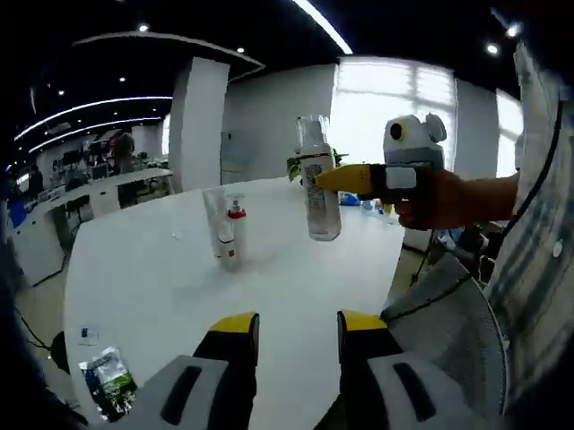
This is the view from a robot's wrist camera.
> State how much farther from the camera pixel (x=256, y=86) is than pixel (x=265, y=292).
Pixel (x=256, y=86) is 7.6ft farther back.
> Straight-line distance, pixel (x=256, y=86) to pixel (x=363, y=116)?
Around 6.6ft.
> Please tell me the depth of pixel (x=363, y=116) as seen from the camera.
Close to 6.8ft.
> depth check: pixel (x=140, y=159) vs pixel (x=234, y=255), which is farther
It's pixel (x=140, y=159).
> Distance of pixel (x=138, y=194) from the lens?
Around 8.5ft.
